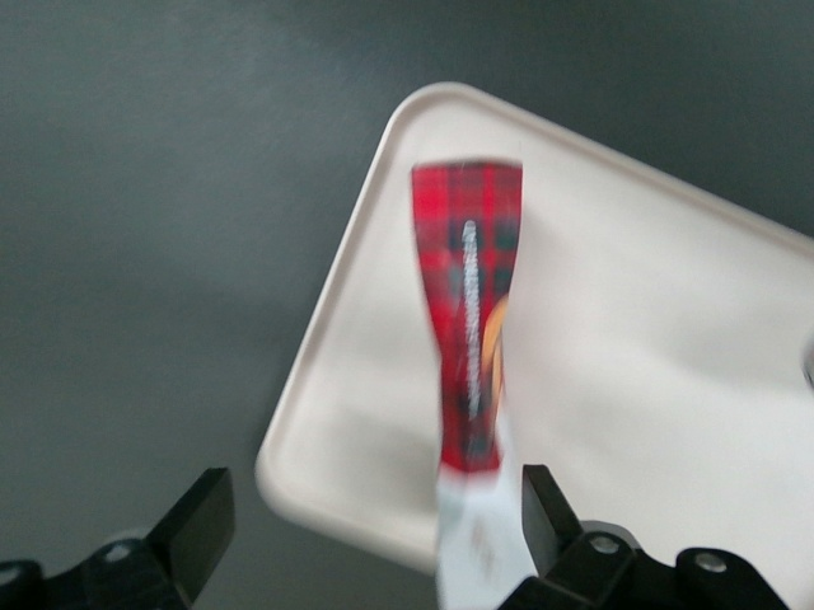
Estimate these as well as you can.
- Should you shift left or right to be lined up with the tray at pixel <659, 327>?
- right
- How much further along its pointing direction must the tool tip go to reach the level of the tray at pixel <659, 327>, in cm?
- 12.8 cm
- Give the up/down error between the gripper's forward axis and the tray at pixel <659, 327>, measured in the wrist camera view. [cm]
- up by 2.2 cm
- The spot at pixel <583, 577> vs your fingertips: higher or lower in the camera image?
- lower
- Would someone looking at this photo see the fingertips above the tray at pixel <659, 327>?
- no
